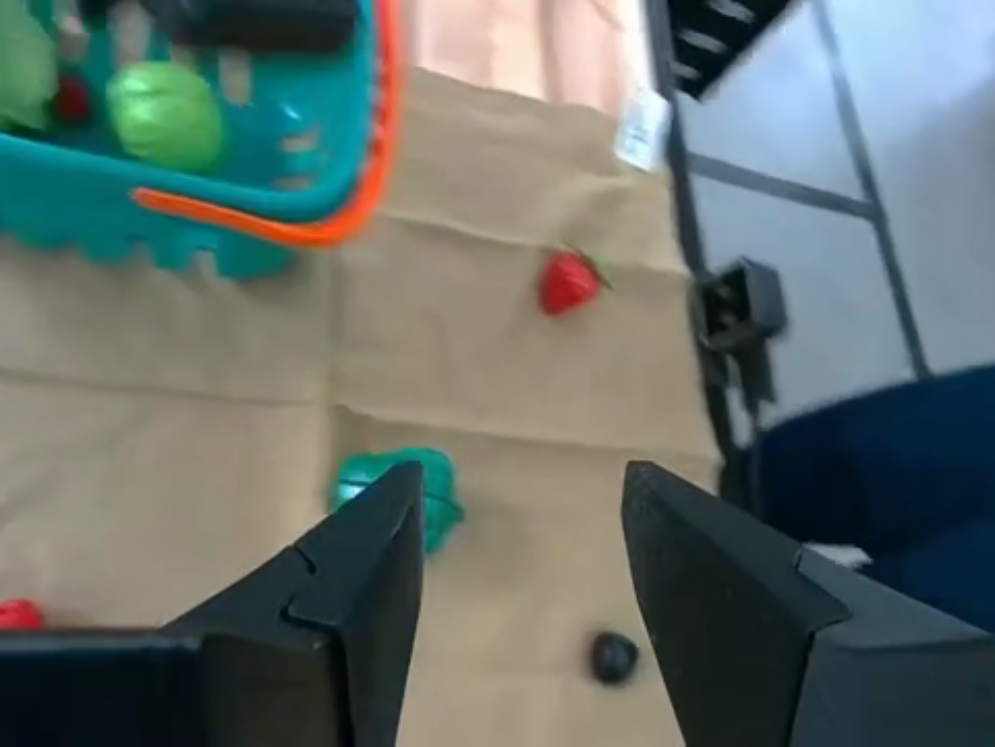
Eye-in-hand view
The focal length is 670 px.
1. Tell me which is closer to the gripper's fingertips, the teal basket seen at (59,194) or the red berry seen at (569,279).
the teal basket
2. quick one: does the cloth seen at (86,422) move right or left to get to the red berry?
right
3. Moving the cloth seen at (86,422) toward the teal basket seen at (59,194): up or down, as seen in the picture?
up
